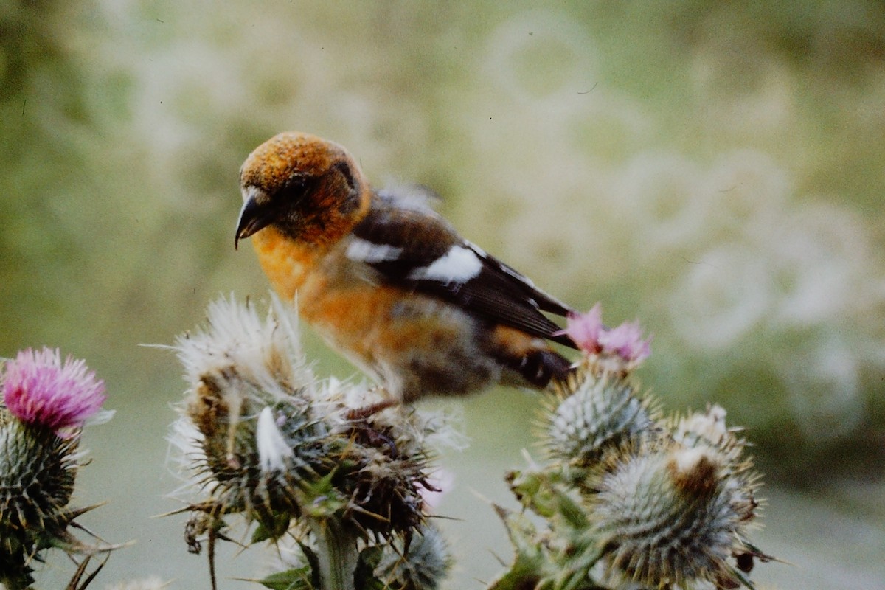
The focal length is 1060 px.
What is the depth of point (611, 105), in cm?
49.7
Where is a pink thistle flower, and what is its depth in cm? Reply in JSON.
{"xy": [607, 337], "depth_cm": 34.3}
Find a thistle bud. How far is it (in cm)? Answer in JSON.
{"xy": [596, 417], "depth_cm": 32.6}
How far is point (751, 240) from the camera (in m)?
0.496
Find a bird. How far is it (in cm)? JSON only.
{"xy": [393, 278], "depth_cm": 36.7}
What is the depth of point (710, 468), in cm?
29.4
